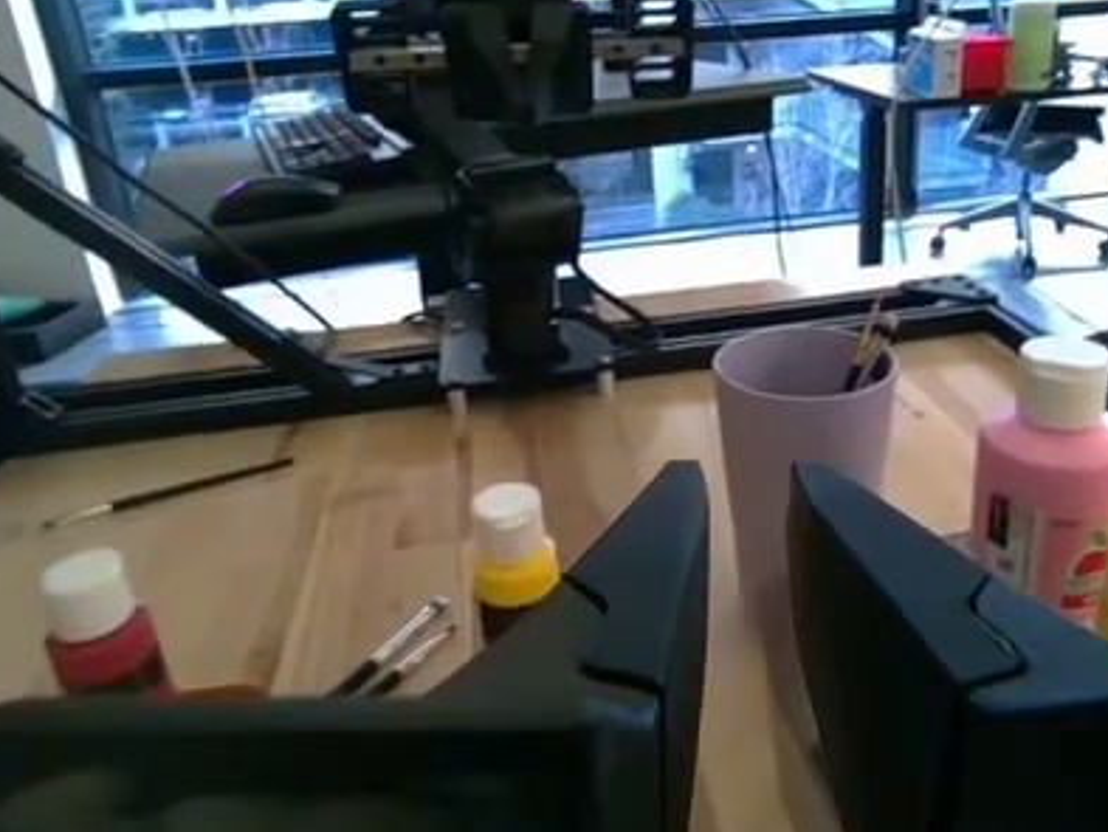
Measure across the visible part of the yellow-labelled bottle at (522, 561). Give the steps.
True span ≈ 3.0 cm
Edges: (476, 563), (555, 560)
Span in the image = sqrt((555 - 476)^2 + (563 - 560)^2) = 79 px
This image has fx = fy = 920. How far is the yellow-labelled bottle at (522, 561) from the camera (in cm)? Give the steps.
Distance from the camera = focal length * true span / span in the image = 920 * 3.0 / 79 = 34.9 cm
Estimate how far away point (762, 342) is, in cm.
40.8
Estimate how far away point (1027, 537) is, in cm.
28.6
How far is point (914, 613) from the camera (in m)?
0.07
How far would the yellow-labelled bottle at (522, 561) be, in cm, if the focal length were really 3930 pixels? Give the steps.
Distance from the camera = focal length * true span / span in the image = 3930 * 3.0 / 79 = 149.2 cm
